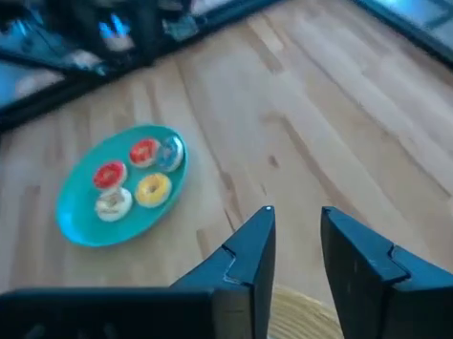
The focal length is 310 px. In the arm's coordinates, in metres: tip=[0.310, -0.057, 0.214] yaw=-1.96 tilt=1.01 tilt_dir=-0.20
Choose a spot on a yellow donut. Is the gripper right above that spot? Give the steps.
Yellow donut: at (153, 190)
Where the gripper would land: (354, 330)
Gap right in the picture ≈ -0.231 m
Gap up in the picture ≈ 0.171 m
Picture right, in the arm's axes = (cos(yaw), sin(yaw)) = (cos(-1.96), sin(-1.96)) = (-0.379, -0.925)
Picture up, in the arm's axes = (-sin(yaw), cos(yaw)) = (0.925, -0.379)
Move = gap right × picture right + gap up × picture up = -0.231 × (-0.379, -0.925) + 0.171 × (0.925, -0.379) = (0.246, 0.149) m
Goal = tip + move = (0.310, -0.057) + (0.246, 0.149) = (0.556, 0.092) m
Length of the move = √(0.246² + 0.149²) = 0.288 m
Lined up (within 0.02 m)? 0.288 ≥ 0.02, so no
